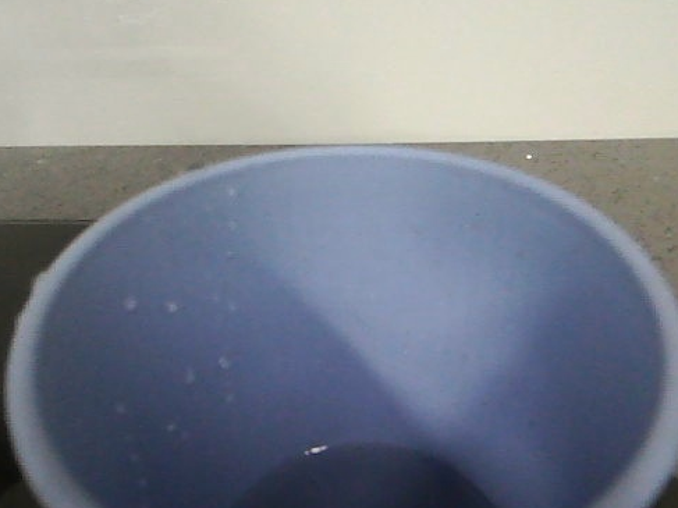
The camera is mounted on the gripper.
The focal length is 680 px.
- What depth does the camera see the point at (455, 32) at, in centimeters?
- roughly 36.6 cm
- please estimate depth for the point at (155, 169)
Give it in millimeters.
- roughly 389 mm
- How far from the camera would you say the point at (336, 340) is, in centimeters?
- roughly 11.8 cm
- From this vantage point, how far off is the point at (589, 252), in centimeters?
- roughly 8.9 cm
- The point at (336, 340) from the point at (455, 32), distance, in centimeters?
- roughly 28.8 cm
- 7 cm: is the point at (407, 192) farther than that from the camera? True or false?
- true
